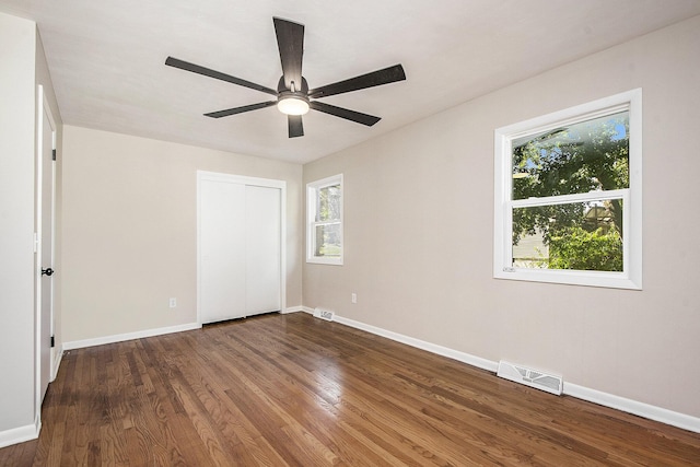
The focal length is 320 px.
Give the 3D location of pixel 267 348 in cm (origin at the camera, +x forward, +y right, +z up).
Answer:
(361, -92, -128)

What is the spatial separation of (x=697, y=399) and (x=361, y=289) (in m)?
3.14

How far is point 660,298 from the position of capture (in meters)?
2.12

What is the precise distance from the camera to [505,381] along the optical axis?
275cm

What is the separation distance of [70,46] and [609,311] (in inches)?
168

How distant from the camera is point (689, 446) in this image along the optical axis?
185 cm

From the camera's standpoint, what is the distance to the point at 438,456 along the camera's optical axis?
5.85 feet

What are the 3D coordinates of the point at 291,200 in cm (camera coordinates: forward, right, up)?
(550, -99, 56)

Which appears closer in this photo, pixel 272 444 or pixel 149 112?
pixel 272 444

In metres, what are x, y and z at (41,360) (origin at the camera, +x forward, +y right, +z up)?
(2.22, -2.12, -0.87)

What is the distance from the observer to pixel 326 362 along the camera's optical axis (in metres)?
3.19

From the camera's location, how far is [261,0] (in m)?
1.85

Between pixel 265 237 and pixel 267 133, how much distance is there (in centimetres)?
186

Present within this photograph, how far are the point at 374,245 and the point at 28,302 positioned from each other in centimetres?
322

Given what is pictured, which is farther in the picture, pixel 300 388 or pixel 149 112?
pixel 149 112

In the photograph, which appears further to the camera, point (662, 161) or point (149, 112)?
point (149, 112)

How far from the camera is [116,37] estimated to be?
2.19 metres

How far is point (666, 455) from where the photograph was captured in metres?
1.78

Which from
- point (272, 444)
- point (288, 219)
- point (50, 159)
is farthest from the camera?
point (288, 219)

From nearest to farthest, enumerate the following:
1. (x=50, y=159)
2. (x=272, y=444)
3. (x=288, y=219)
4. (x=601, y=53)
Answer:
(x=272, y=444), (x=601, y=53), (x=50, y=159), (x=288, y=219)

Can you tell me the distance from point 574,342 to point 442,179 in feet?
6.05

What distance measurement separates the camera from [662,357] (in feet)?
6.92

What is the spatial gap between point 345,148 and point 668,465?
4247 millimetres
